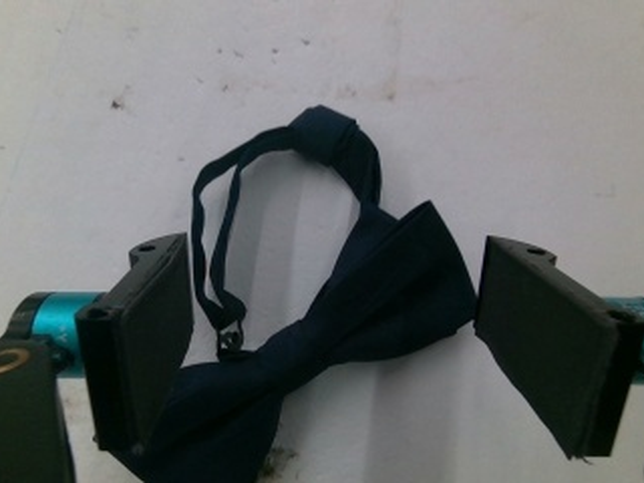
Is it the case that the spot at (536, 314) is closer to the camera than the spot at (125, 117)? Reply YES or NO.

YES.

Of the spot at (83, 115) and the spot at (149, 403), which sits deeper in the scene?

The spot at (83, 115).

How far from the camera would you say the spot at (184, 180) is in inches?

7.0 inches.

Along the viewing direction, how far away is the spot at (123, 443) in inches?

2.8 inches.

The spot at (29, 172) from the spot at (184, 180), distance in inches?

2.9 inches.

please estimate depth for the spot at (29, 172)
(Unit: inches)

7.2 inches.

